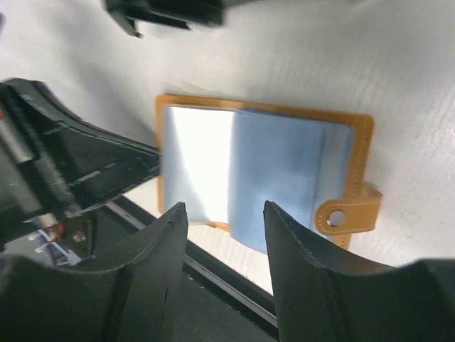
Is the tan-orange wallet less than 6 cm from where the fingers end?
No.
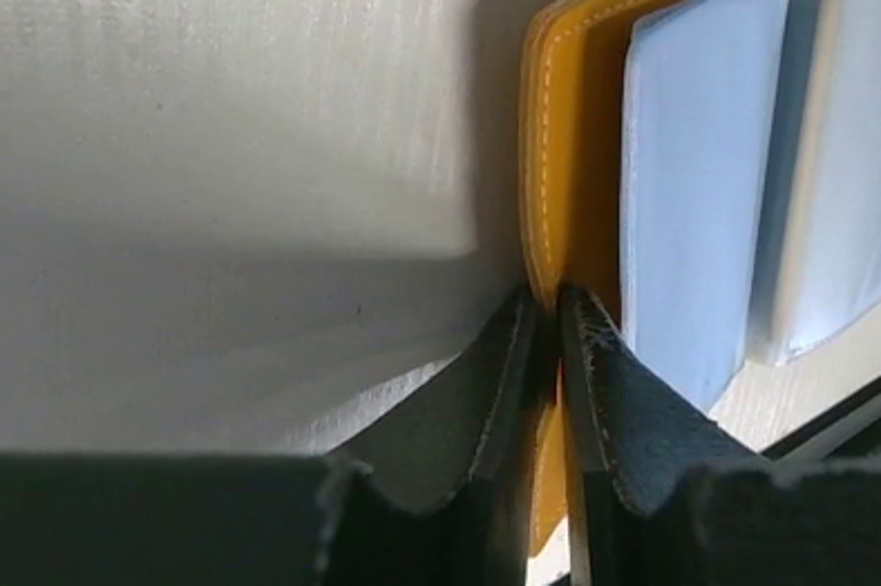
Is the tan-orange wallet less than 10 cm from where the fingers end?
Yes.
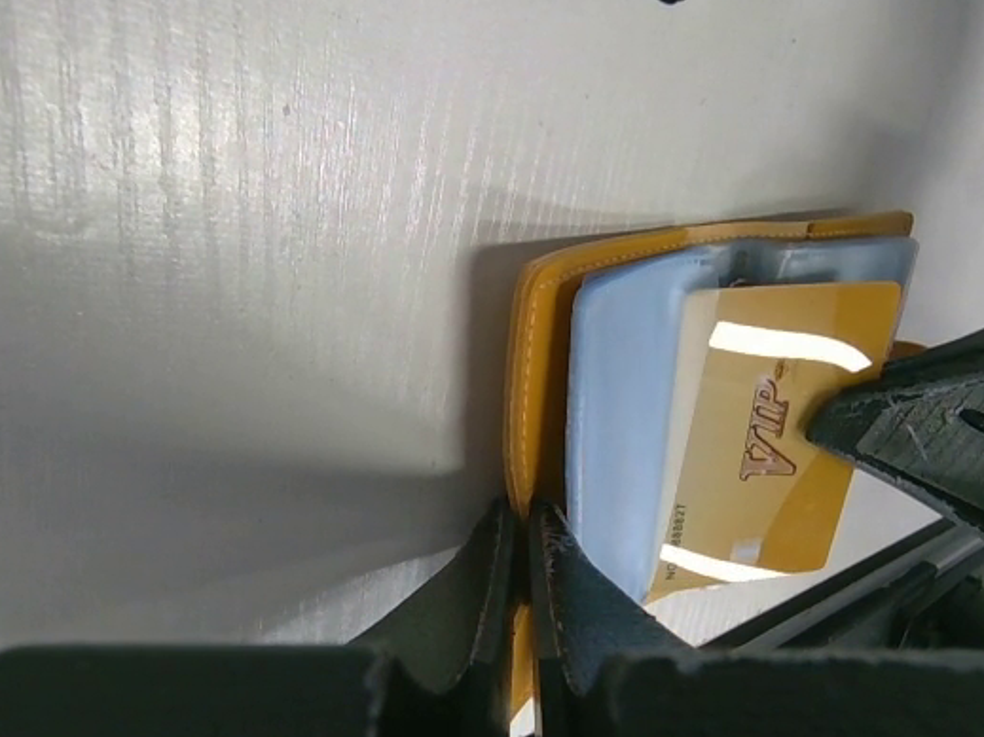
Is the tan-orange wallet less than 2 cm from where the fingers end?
No.
